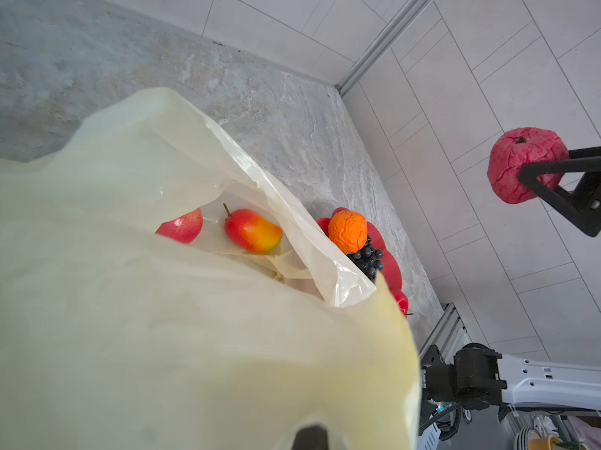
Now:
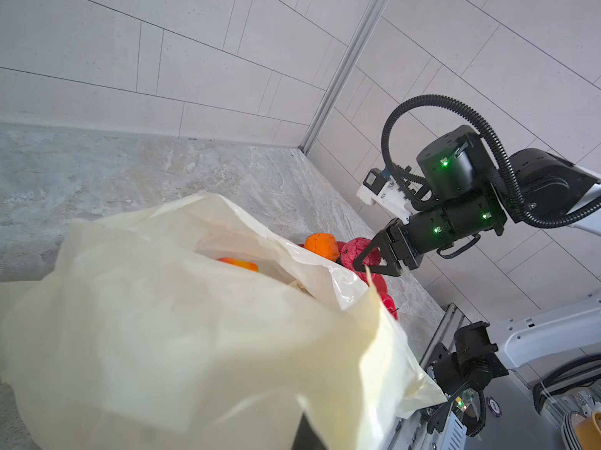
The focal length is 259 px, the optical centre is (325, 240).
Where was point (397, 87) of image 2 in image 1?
[475, 48]
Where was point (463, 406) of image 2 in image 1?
[441, 410]
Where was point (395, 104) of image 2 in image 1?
[466, 70]
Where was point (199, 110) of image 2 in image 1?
[233, 7]
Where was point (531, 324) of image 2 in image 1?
[549, 375]
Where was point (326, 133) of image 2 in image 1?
[371, 79]
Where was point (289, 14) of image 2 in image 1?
out of view
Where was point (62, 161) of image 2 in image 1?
[48, 36]
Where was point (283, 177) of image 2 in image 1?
[315, 123]
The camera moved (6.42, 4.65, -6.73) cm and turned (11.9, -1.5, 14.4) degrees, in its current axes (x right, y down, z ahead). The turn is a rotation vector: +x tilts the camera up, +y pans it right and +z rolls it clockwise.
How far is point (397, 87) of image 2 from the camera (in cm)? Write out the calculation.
Same point in image 1: (475, 48)
Lens distortion: small, but non-square pixels can throw off triangulation
Depth: about 78.8 cm
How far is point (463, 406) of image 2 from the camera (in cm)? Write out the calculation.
Same point in image 1: (441, 410)
Lens distortion: small, but non-square pixels can throw off triangulation
Depth: about 52.6 cm
